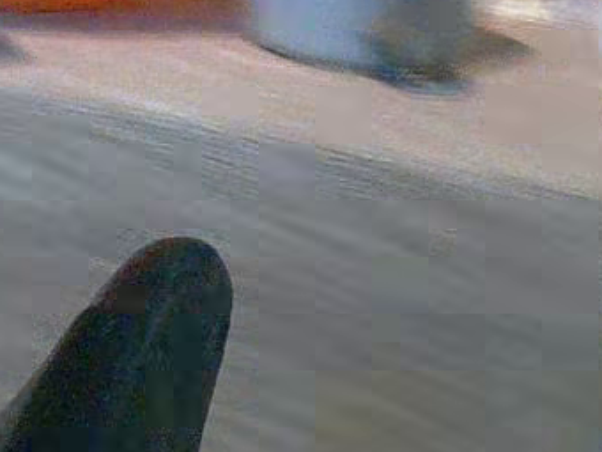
**Can you tell if the surface at column 353, row 94 is closer to the camera than the surface at column 349, row 167?**
No.

**Find the depth of the surface at column 298, row 2.**
Maybe 19.8 centimetres.

**the depth at the surface at column 255, row 2?**
21.6 centimetres or so.

**What distance is there between the surface at column 471, row 431 and the surface at column 208, row 139?**
Around 8.2 centimetres.

**In this picture, how far from the camera is the surface at column 471, row 431?**
That's 14.9 centimetres.

**Estimate the distance between the camera and the surface at column 208, row 139.**
That's 14.7 centimetres.

**At what distance from the camera does the surface at column 547, row 119 appear?**
It's 16.3 centimetres away.

